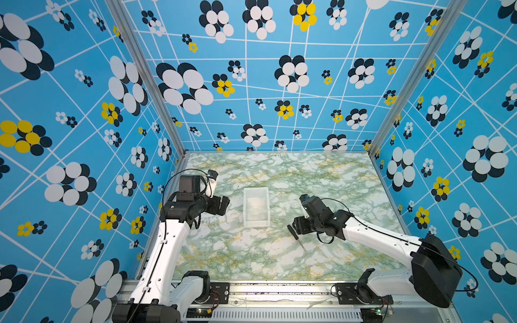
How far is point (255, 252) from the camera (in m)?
0.85
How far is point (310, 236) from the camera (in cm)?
89.5
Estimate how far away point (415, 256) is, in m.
0.43
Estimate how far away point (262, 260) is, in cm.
83.1
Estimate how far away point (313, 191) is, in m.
1.05
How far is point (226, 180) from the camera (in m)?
1.10
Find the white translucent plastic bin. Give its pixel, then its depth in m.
(257, 208), 0.982 m
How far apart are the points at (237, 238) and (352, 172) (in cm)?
72.1
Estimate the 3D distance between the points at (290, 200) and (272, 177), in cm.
16.9
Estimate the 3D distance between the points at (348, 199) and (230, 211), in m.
0.60
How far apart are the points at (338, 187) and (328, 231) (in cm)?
49.8
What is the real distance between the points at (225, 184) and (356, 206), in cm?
68.6
